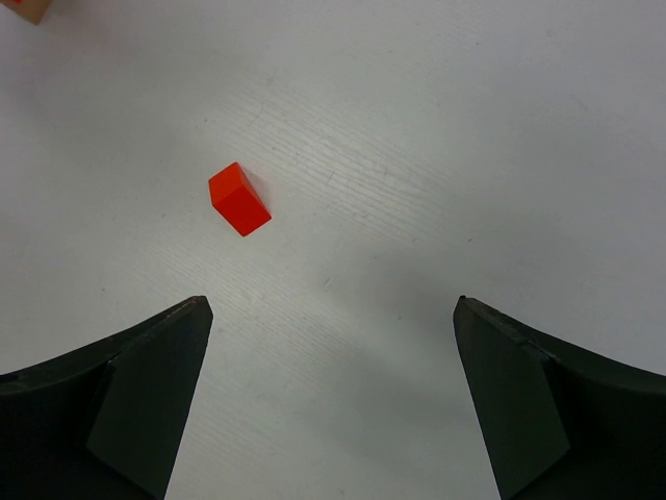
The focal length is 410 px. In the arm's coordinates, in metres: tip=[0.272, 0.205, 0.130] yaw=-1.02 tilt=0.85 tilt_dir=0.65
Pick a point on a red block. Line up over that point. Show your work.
Red block: at (234, 198)
Where the gripper would land: (354, 277)
Gap right in the picture ≈ -0.076 m
Gap up in the picture ≈ 0.054 m
Picture right, in the arm's axes = (cos(yaw), sin(yaw)) = (cos(-1.02), sin(-1.02)) = (0.523, -0.852)
Picture up, in the arm's axes = (-sin(yaw), cos(yaw)) = (0.852, 0.523)
Move = gap right * picture right + gap up * picture up = -0.076 * (0.523, -0.852) + 0.054 * (0.852, 0.523) = (0.006, 0.093) m
Target = tip + move = (0.272, 0.205) + (0.006, 0.093) = (0.278, 0.298) m
Length of the move = sqrt(0.006^2 + 0.093^2) = 0.093 m
Lined up already (within 0.02 m)? 0.093 >= 0.02, so no
